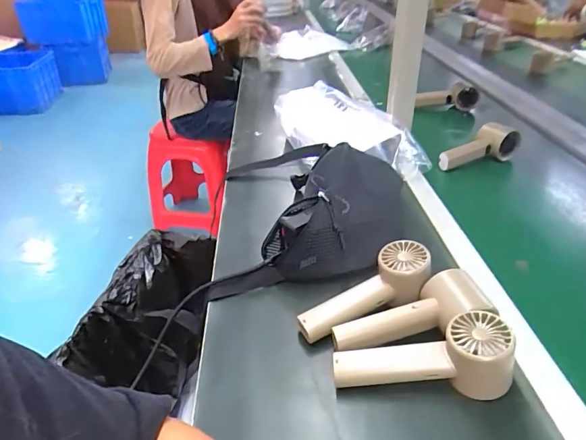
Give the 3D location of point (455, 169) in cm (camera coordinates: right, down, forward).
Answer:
(28.8, -9.0, 76.1)

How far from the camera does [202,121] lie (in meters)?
1.51

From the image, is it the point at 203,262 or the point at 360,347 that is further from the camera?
the point at 203,262

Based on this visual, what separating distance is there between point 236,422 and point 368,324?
0.15 m

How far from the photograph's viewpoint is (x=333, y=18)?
209.8 cm

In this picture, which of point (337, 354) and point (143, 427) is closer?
point (143, 427)

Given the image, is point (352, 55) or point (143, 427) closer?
point (143, 427)

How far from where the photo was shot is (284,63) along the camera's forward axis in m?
1.48

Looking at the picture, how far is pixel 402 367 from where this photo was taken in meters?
0.39

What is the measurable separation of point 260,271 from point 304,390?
16.4 cm

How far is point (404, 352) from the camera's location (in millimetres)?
400

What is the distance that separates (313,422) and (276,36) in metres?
1.32

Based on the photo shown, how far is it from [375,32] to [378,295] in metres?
1.43

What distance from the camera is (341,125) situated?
0.84 meters

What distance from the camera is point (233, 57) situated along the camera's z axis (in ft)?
4.98

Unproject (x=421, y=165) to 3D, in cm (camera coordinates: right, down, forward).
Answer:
(21.3, -9.0, 70.9)

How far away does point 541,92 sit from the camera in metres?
1.23

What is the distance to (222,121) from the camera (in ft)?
4.84

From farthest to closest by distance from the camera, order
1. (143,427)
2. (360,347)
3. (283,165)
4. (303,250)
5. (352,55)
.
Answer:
1. (352,55)
2. (283,165)
3. (303,250)
4. (360,347)
5. (143,427)

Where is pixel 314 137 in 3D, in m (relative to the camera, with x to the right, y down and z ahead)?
(0.045, -0.171, 0.889)

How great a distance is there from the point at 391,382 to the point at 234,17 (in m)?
1.30

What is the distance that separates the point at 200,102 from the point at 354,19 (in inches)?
36.37

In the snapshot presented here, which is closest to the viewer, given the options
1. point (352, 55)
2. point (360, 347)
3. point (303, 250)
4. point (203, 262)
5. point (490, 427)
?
point (490, 427)
